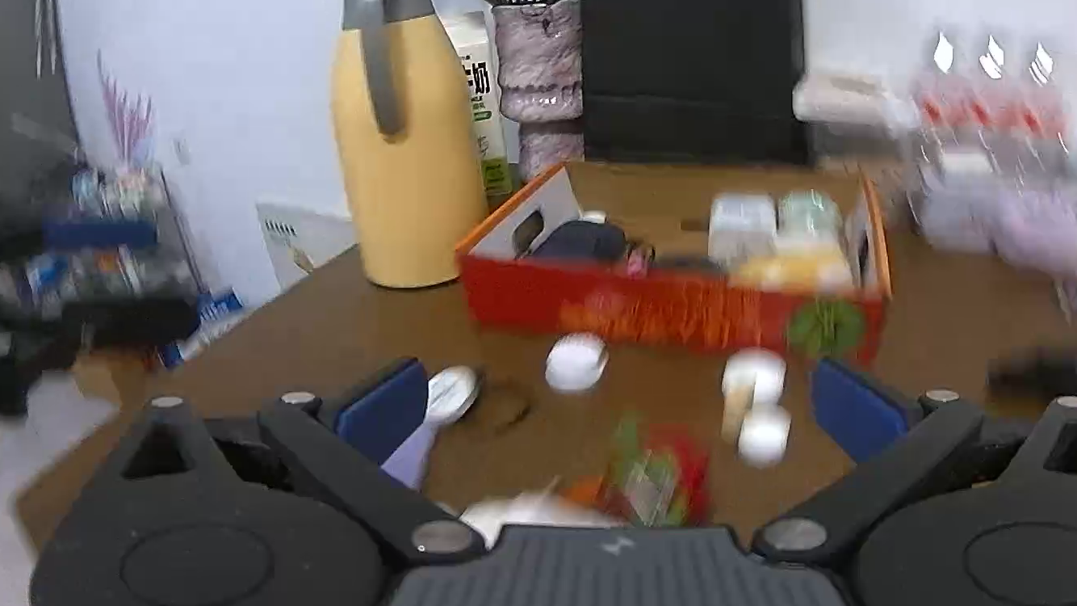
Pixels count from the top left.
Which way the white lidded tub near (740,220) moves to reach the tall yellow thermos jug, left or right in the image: left.
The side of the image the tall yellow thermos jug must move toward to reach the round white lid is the right.
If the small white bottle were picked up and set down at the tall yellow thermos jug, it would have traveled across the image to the left.
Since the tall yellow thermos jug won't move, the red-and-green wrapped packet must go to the left in the image to meet it.
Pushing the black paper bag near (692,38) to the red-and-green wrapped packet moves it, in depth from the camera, closer
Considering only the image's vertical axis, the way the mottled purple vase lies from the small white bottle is up.
